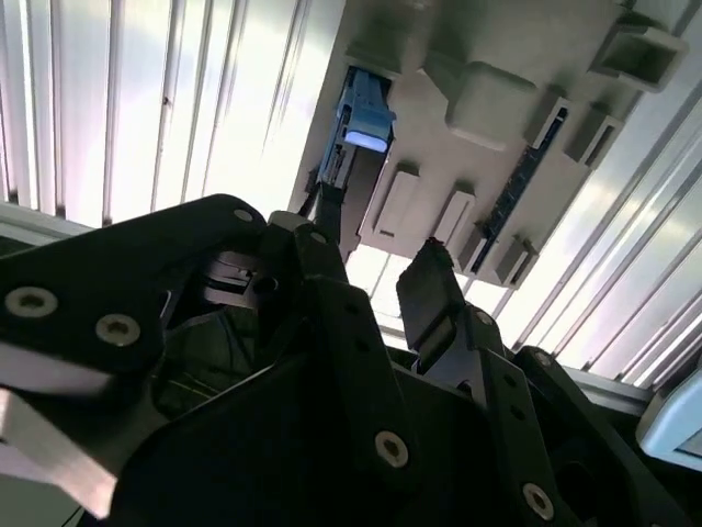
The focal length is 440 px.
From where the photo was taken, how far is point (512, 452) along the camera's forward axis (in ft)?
0.24

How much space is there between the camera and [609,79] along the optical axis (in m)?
0.29

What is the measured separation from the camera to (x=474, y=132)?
18.1 cm

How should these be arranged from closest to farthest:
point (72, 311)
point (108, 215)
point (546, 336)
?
point (72, 311) < point (108, 215) < point (546, 336)

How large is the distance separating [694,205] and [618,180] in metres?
0.07

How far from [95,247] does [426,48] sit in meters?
0.27

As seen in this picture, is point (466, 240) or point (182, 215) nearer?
point (182, 215)

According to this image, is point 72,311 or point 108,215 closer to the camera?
point 72,311

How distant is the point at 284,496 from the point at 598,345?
1.476ft

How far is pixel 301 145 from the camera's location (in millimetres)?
336

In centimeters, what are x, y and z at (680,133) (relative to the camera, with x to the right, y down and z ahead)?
(24.7, -9.5, 32.0)

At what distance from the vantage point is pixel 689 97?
0.31 metres

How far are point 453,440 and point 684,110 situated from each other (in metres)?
0.35

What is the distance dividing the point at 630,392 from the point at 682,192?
227mm

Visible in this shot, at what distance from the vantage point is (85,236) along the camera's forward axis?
78 millimetres

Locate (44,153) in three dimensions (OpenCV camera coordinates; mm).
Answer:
(-246, -88, 348)

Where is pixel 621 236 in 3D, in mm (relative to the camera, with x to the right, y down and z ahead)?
(230, -21, 365)

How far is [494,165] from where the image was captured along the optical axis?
329 mm

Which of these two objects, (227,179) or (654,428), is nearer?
(227,179)

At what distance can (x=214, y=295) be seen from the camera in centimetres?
10.1

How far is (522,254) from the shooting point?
344 millimetres

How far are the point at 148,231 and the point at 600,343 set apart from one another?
1.482 ft

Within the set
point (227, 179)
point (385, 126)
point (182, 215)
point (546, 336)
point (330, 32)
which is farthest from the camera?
point (546, 336)
